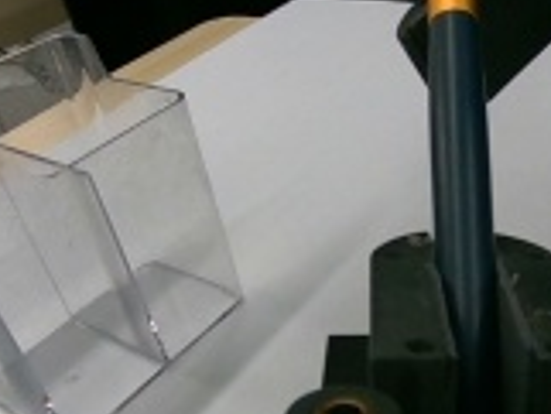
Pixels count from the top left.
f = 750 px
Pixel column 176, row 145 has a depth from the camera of 250 millimetres.
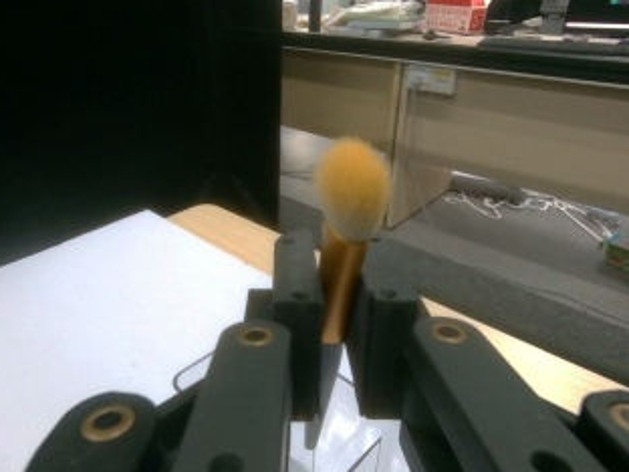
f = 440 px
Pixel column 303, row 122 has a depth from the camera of 2019 millimetres.
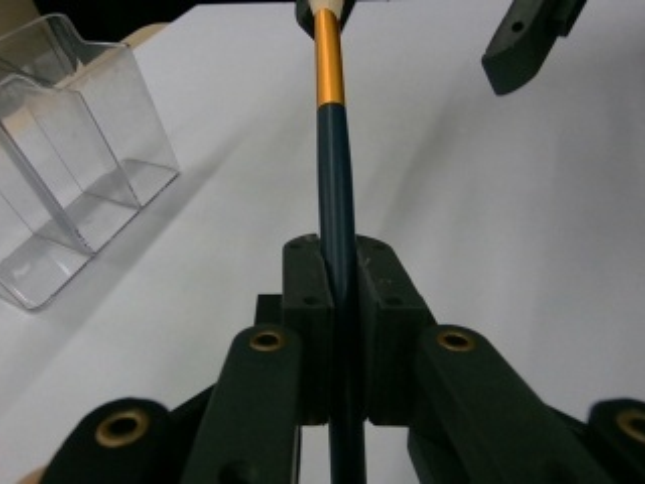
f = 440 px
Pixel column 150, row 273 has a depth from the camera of 231 millimetres.
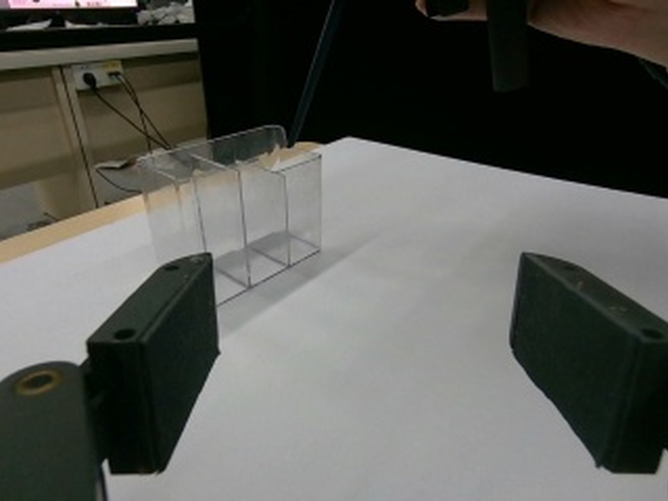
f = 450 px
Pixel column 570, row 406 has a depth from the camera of 86 millimetres.
